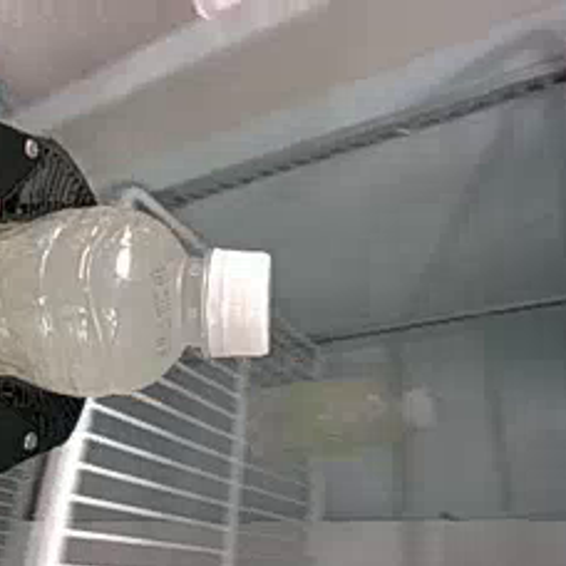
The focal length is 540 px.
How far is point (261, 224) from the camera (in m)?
0.423
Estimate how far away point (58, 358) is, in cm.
13.7
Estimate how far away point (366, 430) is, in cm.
40.1
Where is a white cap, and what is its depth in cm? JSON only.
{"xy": [237, 266], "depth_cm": 15.3}
